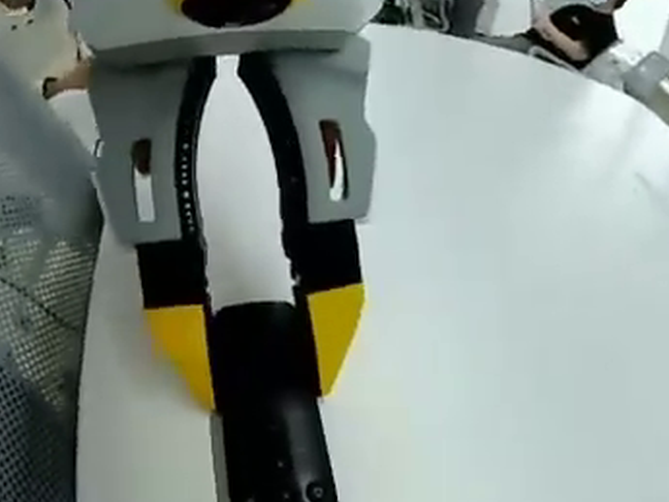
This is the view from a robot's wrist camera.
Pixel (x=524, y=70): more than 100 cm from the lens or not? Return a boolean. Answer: false
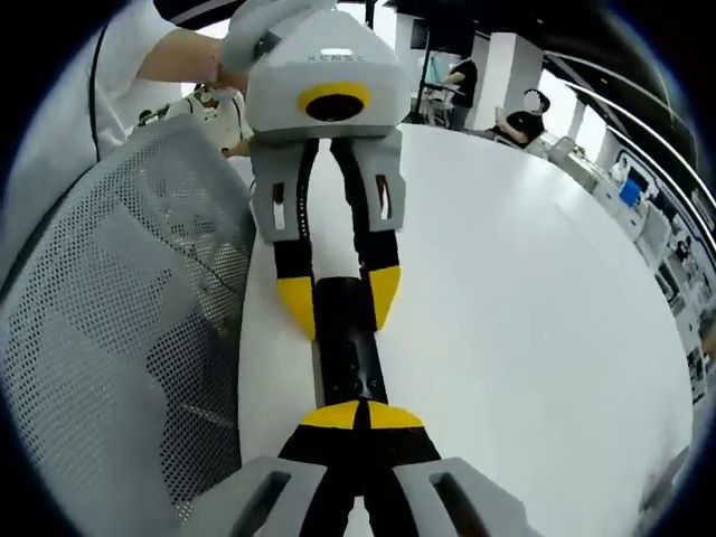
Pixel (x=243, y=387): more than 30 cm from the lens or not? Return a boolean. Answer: false
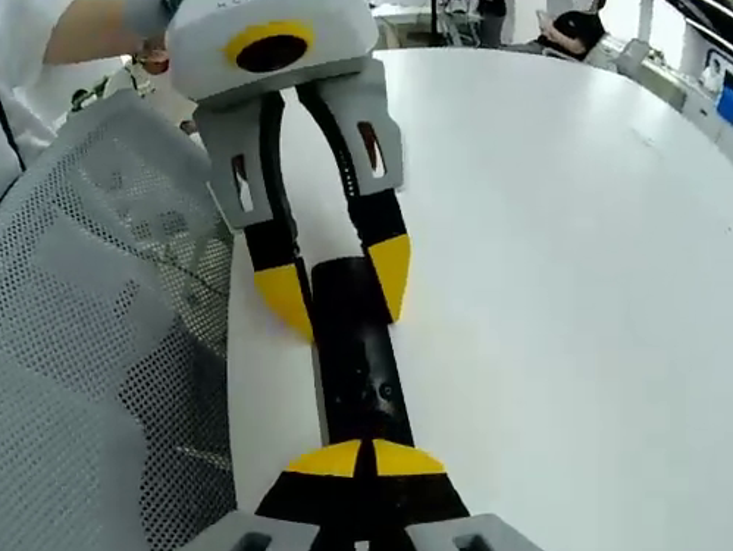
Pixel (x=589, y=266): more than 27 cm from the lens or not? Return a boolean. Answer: false
